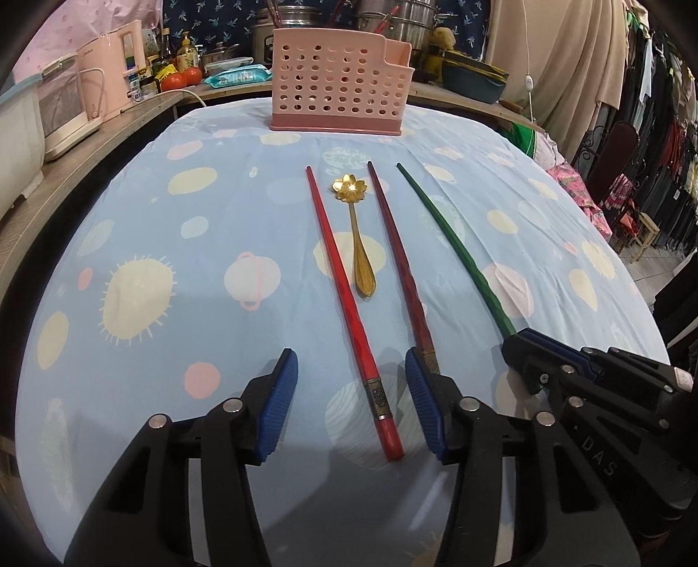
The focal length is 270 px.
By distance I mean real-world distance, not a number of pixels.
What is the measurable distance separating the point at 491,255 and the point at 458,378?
109mm

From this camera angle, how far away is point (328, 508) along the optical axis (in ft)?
0.270

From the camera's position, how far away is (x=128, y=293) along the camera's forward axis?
131mm

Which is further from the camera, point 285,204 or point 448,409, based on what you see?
point 285,204

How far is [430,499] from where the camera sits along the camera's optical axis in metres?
0.086

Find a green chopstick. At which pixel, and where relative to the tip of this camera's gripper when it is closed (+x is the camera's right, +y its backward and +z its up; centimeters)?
[460, 250], offset (8.1, -5.3, 5.8)

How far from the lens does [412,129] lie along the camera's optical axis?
360mm

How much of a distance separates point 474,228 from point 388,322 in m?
0.126

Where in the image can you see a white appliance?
[65, 114]

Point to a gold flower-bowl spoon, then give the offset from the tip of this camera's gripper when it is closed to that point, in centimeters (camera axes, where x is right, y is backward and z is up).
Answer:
[359, 244], offset (0.7, -4.9, 6.1)

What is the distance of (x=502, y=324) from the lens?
0.147m

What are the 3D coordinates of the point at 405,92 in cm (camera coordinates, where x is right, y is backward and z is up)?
(7.4, -28.9, 25.6)

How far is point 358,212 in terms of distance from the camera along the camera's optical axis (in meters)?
0.200

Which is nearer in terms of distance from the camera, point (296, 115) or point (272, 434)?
point (272, 434)

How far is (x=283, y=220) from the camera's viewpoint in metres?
0.187

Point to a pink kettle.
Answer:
(114,70)

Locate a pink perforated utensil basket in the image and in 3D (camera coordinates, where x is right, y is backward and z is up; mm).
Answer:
(340, 87), at (-11, -272, 245)

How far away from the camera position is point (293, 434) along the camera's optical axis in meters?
0.102

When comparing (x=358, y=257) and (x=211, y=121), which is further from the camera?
(x=211, y=121)

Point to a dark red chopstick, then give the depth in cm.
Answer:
(402,261), 17.0 cm

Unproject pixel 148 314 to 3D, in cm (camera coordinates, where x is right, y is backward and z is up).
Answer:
(-12.0, -12.6, -1.9)

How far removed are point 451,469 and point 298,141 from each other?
1.052 feet
